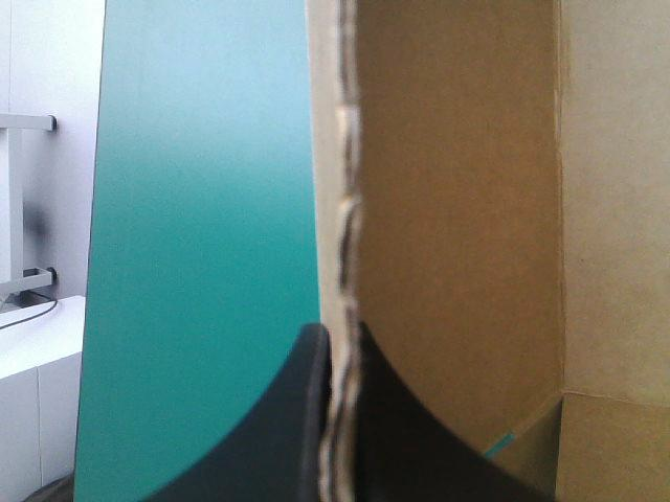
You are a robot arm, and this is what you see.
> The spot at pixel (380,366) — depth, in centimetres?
Roughly 9.4 centimetres.
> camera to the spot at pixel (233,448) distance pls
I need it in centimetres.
Roughly 7.0 centimetres from the viewpoint.
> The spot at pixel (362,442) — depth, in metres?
Approximately 0.073 metres.
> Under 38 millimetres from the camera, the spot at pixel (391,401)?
no
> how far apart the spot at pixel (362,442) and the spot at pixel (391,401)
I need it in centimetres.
Straight line: 1.1 centimetres.
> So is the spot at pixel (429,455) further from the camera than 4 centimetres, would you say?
yes
